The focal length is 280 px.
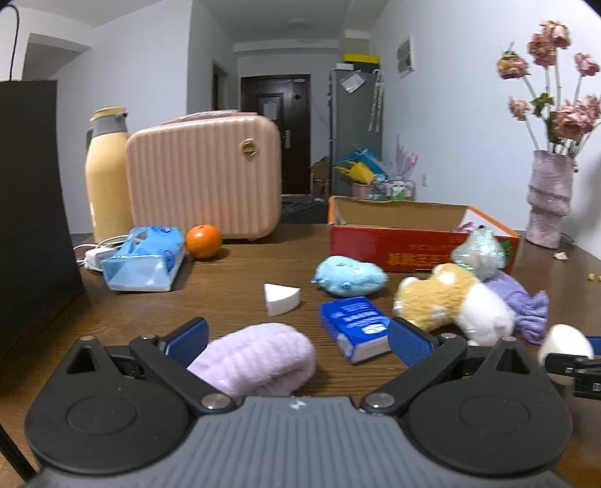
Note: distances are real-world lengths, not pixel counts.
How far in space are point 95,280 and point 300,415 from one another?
466 mm

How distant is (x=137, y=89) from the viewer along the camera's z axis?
7.123 ft

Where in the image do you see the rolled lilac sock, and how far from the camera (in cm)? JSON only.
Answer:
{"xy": [255, 360], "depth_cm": 17.3}

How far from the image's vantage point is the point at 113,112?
18.11 inches

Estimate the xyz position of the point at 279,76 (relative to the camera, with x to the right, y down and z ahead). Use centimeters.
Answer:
(-32.9, -293.9, 407.6)

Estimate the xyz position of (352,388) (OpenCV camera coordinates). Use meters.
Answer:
(0.045, 0.114, 0.212)

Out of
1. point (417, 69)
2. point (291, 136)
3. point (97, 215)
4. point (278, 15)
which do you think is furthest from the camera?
point (291, 136)

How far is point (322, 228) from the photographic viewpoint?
613 millimetres

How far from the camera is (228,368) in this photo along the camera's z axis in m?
0.168

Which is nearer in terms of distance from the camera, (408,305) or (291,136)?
(408,305)

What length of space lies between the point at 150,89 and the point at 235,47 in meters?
2.278

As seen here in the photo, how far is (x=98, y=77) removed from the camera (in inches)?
81.05

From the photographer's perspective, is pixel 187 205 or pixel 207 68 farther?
pixel 207 68

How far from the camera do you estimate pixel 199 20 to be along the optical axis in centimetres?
212.4

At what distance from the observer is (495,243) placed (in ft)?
0.909

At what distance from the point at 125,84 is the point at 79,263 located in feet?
9.258

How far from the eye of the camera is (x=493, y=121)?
0.943m

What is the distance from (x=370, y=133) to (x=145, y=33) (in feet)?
8.954
